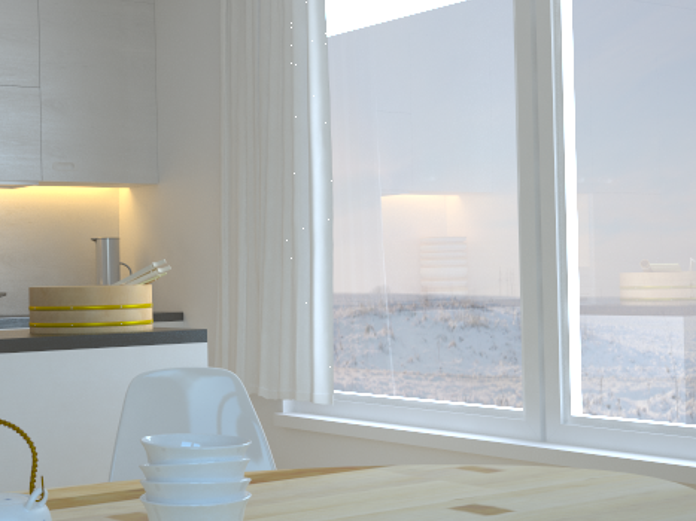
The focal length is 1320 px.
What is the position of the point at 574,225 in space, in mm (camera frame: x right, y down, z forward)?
(722, -112, 4297)

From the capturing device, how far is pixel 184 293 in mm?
5978

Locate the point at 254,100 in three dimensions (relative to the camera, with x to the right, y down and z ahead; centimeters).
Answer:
(-39, -66, 539)

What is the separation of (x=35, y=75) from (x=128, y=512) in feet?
13.1

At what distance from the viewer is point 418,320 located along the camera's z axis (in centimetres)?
488

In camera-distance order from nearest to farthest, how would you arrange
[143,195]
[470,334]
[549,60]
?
[549,60]
[470,334]
[143,195]

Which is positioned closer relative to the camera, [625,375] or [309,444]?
[625,375]

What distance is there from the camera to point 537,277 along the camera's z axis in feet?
14.4

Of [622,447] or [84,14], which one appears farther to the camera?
[84,14]

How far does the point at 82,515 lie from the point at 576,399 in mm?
2495

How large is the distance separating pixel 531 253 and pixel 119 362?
1.45 m

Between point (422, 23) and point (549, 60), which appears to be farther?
point (422, 23)

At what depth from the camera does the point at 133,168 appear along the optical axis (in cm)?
606

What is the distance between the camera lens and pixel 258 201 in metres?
5.36

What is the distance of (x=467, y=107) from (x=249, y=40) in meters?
1.18

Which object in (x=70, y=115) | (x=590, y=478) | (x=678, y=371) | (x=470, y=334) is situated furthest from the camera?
(x=70, y=115)

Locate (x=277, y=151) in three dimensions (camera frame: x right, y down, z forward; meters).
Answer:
(-0.28, -0.44, 5.25)

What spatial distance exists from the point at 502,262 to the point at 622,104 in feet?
2.32

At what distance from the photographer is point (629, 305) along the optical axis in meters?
4.13

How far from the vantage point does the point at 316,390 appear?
5.04m

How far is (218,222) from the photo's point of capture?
222 inches

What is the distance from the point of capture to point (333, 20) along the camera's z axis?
5.26 meters

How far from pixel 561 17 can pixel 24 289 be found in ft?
9.84
